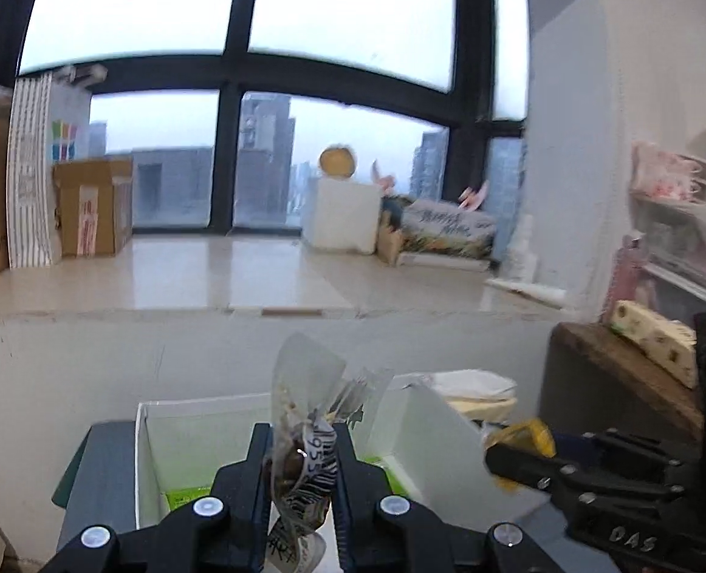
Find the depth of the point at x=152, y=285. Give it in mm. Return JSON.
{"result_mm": 525}
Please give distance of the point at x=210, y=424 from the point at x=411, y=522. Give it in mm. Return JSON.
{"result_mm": 285}
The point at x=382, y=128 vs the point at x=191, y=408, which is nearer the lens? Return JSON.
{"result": "point at x=191, y=408"}
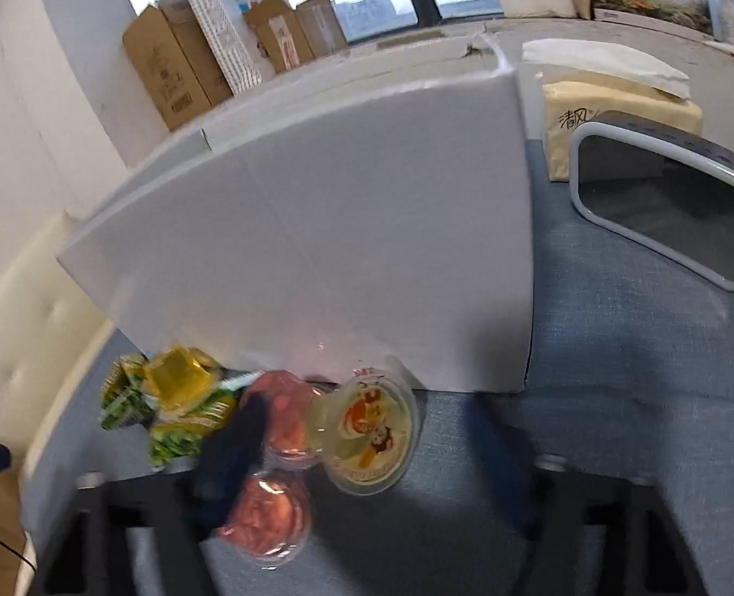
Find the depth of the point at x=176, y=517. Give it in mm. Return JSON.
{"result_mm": 56}
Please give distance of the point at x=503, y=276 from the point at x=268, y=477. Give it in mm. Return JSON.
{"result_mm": 130}
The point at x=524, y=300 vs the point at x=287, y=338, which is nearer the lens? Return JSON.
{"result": "point at x=524, y=300"}
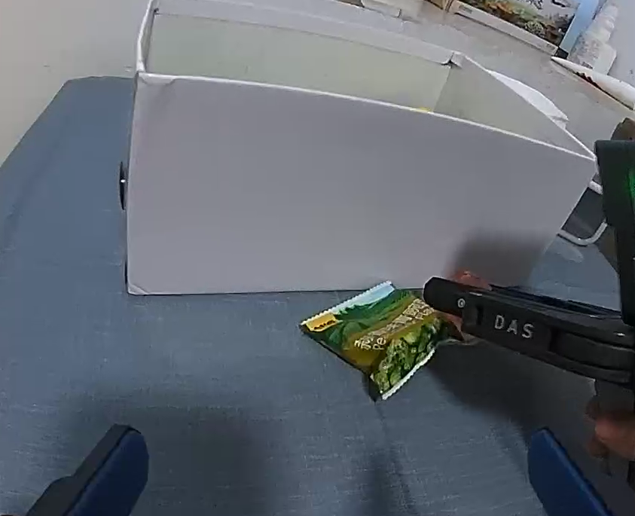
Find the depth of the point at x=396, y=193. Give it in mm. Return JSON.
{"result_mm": 236}
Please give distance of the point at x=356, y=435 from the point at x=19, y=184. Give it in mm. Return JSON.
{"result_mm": 276}
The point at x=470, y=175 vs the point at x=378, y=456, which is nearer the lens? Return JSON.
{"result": "point at x=378, y=456"}
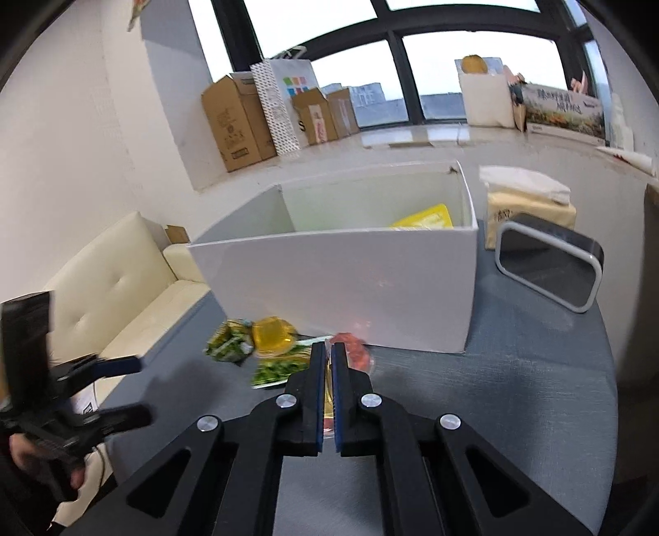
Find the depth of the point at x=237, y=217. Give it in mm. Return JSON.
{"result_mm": 326}
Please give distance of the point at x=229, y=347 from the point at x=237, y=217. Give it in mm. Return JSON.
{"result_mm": 178}
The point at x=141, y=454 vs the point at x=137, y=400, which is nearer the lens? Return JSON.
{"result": "point at x=141, y=454"}
